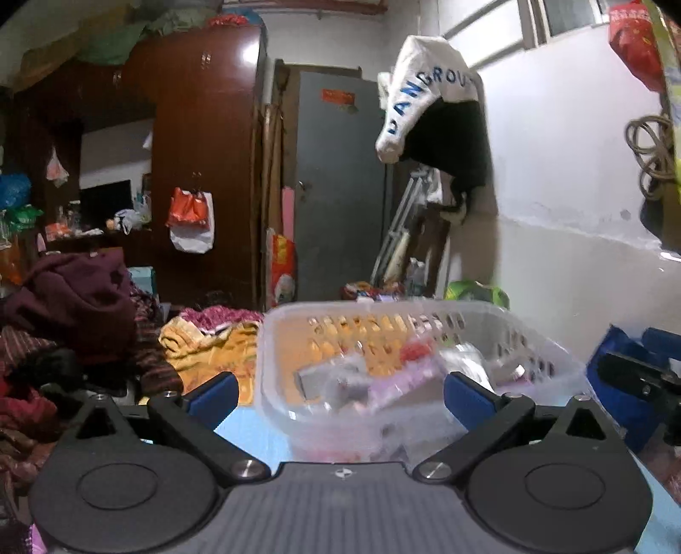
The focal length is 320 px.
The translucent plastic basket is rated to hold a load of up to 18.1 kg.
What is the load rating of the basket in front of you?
The basket is rated to hold up to 18.1 kg.
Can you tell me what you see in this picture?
A translucent plastic basket sits on a light blue surface in front of my gripper, in a cluttered room with a dark brown wardrobe, a grey door and piles of cloth.
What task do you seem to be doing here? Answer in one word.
Tidying
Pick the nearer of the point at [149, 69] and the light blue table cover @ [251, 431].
the light blue table cover @ [251, 431]
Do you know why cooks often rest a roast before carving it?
To help it keep its juices
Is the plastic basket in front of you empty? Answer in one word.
No
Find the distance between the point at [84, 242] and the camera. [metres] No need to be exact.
around 2.0 m
